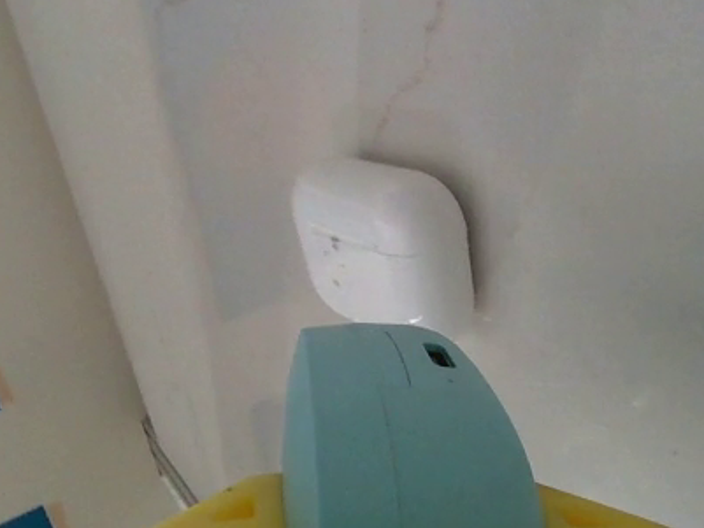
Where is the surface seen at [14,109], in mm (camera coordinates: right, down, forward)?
(-320, -147, 684)

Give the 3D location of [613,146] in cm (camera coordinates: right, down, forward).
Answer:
(4.4, -2.0, 11.4)

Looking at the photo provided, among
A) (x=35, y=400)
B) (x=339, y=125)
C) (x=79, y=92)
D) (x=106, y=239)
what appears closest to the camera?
(x=339, y=125)

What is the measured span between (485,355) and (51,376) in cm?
68.7

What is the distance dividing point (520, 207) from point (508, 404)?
53mm

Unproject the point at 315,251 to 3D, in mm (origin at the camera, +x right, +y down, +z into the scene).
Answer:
(-9, -3, 183)

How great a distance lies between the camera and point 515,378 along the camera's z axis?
160 millimetres

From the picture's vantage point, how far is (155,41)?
0.31m

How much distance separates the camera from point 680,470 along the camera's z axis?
0.12m

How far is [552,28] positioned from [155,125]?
0.27m

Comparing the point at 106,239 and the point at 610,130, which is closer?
the point at 610,130

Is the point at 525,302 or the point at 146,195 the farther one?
the point at 146,195

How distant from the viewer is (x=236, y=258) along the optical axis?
31.2 centimetres

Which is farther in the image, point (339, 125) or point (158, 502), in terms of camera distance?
point (158, 502)

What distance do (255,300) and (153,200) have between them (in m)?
0.13

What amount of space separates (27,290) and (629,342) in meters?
0.71

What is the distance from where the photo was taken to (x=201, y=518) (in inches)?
3.13

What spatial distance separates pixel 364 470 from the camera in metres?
0.07

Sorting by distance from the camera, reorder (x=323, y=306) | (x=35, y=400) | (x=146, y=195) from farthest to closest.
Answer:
(x=35, y=400)
(x=146, y=195)
(x=323, y=306)

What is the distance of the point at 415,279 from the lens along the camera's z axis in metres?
0.15

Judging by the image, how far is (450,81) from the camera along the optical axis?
14.6 cm

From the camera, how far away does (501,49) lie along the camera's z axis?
0.13m

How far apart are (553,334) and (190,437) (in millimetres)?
491
